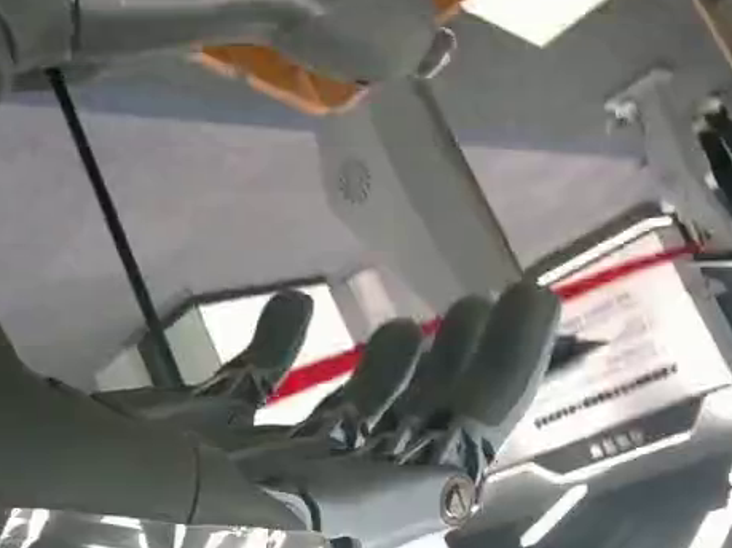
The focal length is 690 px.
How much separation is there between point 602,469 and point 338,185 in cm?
536.2

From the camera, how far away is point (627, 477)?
596.3 centimetres

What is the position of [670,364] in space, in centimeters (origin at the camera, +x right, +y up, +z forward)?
(267.8, -78.9, 581.1)

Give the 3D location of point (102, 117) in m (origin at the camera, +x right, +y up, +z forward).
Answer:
(-0.648, 0.390, 1.782)

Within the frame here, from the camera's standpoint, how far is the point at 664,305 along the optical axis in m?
5.80

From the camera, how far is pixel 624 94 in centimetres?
341.2

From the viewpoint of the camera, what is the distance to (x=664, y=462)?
230.77 inches

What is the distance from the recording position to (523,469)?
620.7cm

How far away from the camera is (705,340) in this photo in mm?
5716

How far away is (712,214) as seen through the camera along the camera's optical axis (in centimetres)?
309.9

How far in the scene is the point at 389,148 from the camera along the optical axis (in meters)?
1.47

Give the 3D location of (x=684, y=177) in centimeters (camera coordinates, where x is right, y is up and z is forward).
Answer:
(152.1, 46.0, 317.6)

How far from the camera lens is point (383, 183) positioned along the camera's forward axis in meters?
1.47
